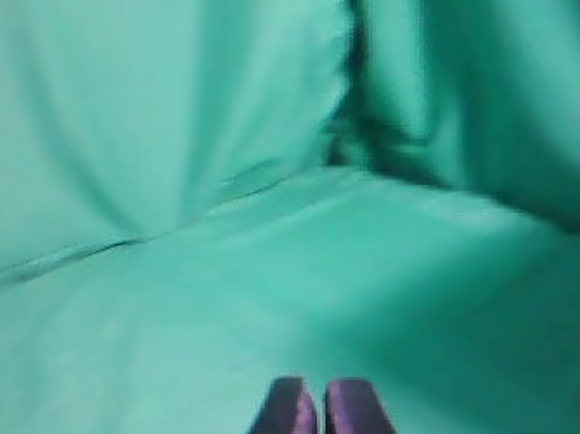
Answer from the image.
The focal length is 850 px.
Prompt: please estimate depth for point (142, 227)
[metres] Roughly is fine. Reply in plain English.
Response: From where the picture was taken, point (142, 227) is about 0.92 m away.

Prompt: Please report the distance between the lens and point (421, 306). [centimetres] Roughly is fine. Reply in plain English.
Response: From the lens, point (421, 306) is about 77 cm away.

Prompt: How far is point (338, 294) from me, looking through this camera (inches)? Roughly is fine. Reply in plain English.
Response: The distance from the camera to point (338, 294) is 32 in.

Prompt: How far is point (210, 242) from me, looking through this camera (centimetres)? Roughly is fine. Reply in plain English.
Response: The camera sees point (210, 242) at a depth of 96 cm.

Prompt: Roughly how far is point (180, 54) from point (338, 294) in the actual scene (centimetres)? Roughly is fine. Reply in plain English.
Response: In the real scene, point (180, 54) and point (338, 294) are separated by 28 cm, point to point.

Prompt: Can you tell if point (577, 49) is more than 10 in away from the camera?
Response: yes

